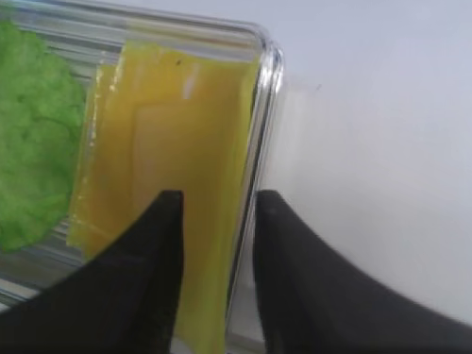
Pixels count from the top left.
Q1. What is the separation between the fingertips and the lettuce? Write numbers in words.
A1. fifteen centimetres

